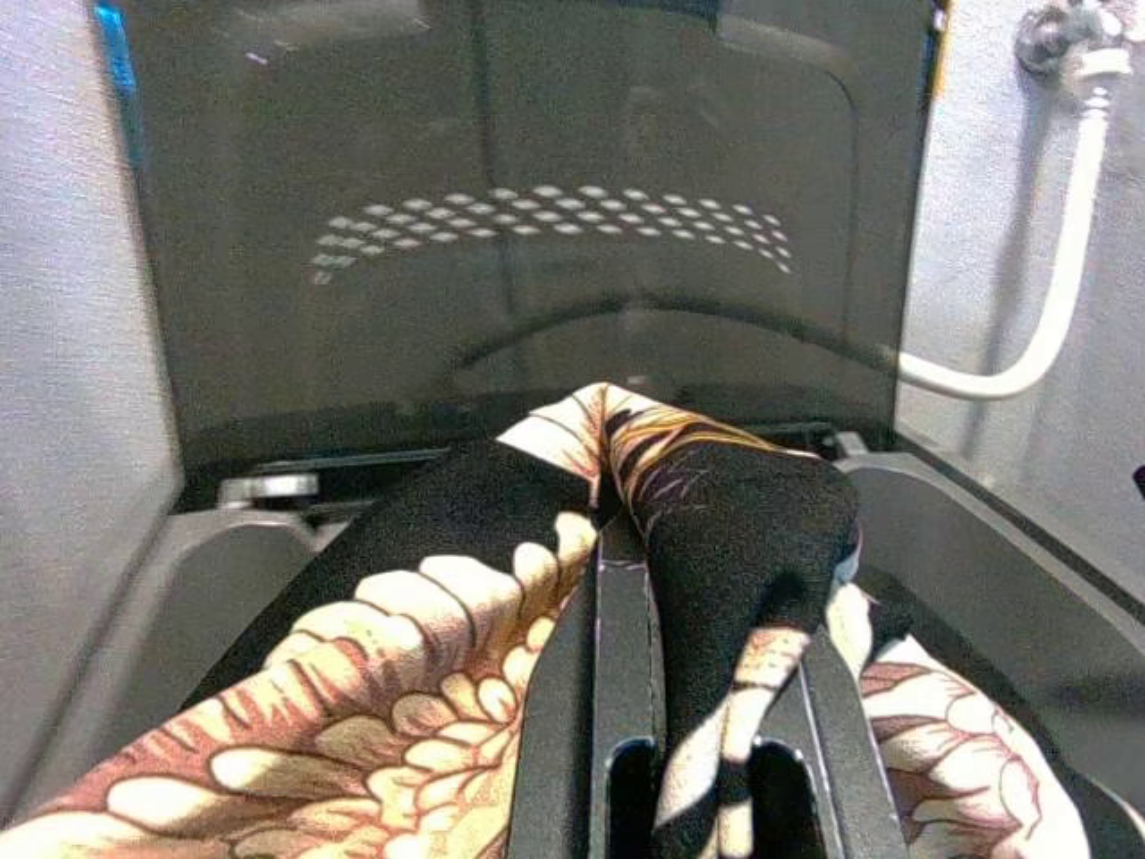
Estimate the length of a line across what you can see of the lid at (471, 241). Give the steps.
Real size ~ 41.8 cm
Endpoints: (147, 241), (907, 241)
Size in the image = 907 - 147 = 760 px
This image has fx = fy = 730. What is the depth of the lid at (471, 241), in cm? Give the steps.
Depth = focal length * real size / size in the image = 730 * 41.8 / 760 = 40.1 cm
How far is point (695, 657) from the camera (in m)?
0.07
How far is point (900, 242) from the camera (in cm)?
44.2
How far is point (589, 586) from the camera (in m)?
0.09
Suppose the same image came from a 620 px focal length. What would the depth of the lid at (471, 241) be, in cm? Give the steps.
Depth = focal length * real size / size in the image = 620 * 41.8 / 760 = 34.1 cm
